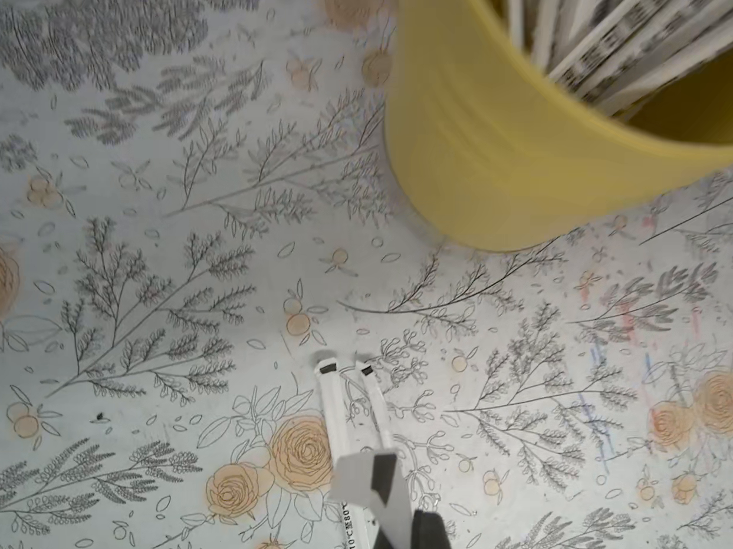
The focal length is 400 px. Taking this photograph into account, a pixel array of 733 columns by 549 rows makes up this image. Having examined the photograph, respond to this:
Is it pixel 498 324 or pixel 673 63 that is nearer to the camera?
pixel 673 63

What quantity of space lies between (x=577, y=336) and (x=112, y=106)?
28.7 cm

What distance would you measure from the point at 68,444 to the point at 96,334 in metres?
0.052

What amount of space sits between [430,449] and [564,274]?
0.128 m

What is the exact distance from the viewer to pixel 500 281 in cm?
23.2

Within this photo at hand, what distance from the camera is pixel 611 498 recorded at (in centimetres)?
21.9

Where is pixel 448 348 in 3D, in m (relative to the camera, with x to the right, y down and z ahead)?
(0.049, 0.041, 0.226)

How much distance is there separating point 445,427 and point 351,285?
0.093 meters

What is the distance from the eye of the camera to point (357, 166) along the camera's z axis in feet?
0.773

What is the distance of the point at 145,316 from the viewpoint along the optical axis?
0.722 feet

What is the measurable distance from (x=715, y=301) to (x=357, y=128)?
25.1 centimetres

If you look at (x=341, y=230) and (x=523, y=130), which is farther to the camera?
(x=341, y=230)

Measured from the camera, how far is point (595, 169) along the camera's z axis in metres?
0.093

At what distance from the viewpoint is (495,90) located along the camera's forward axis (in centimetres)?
9.1

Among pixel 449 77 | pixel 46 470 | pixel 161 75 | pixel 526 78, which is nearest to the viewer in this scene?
pixel 526 78

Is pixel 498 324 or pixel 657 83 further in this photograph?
pixel 498 324

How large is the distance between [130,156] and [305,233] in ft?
0.321

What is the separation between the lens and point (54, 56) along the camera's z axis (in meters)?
0.234

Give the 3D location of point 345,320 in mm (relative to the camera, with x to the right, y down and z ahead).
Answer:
(-10, 25, 225)

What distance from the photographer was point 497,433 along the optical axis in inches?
8.70

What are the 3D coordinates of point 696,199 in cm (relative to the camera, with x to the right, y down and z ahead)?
(21.7, -4.6, 24.6)

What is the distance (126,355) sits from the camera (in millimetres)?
217

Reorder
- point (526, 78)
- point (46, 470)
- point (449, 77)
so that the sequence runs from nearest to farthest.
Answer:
point (526, 78), point (449, 77), point (46, 470)
